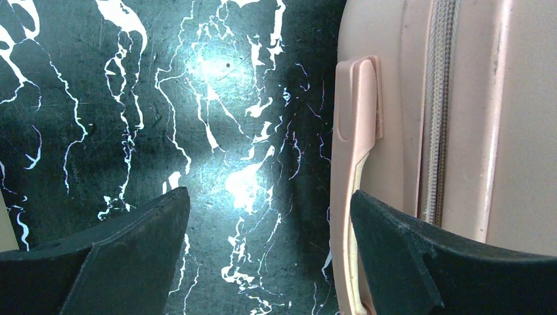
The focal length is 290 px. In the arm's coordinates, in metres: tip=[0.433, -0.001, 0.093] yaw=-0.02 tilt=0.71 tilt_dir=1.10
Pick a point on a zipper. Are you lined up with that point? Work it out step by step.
Zipper: at (441, 41)
Going straight down, the gripper lands at: (235, 161)
Gap right in the picture: about 0.055 m
Gap up in the picture: about 0.072 m
Picture right, in the arm's axes = (cos(yaw), sin(yaw)) = (cos(-0.02), sin(-0.02)) = (1.000, -0.020)
Picture up, in the arm's axes = (-sin(yaw), cos(yaw)) = (0.020, 1.000)
Move = gap right * picture right + gap up * picture up = 0.055 * (1.000, -0.020) + 0.072 * (0.020, 1.000) = (0.056, 0.071) m
Target = tip + move = (0.433, -0.001) + (0.056, 0.071) = (0.489, 0.070) m
Distance to move = sqrt(0.056^2 + 0.071^2) = 0.090 m
Lined up (within 0.02 m)? 0.090 >= 0.02, so no
